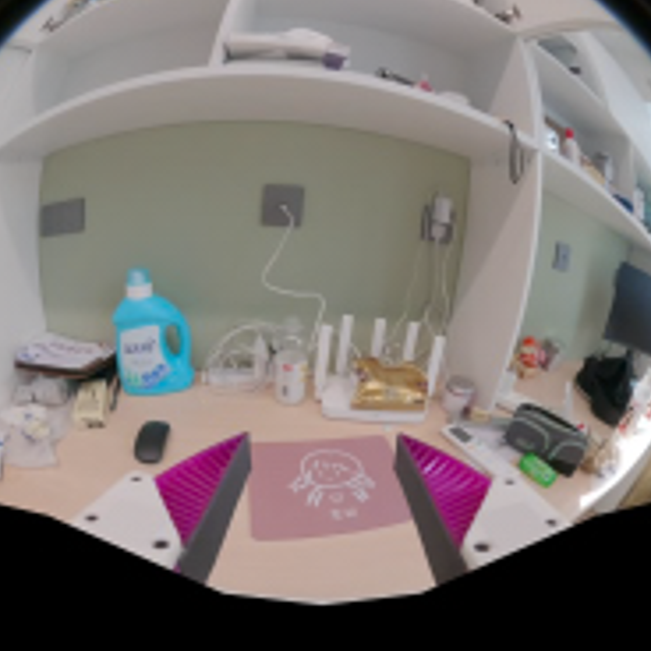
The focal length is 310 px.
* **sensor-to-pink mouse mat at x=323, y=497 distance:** 42.0 centimetres
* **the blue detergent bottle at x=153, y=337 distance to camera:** 57.2 centimetres
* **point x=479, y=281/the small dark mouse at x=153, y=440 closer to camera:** the small dark mouse at x=153, y=440
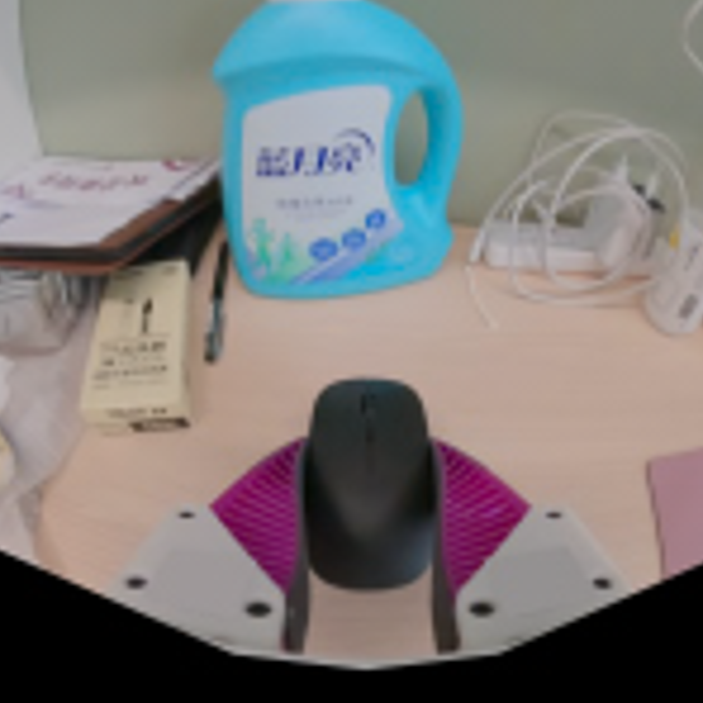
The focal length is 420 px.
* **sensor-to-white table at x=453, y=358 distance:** 29.1 centimetres
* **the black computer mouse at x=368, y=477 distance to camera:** 13.2 centimetres
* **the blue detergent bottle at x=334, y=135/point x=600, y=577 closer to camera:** point x=600, y=577
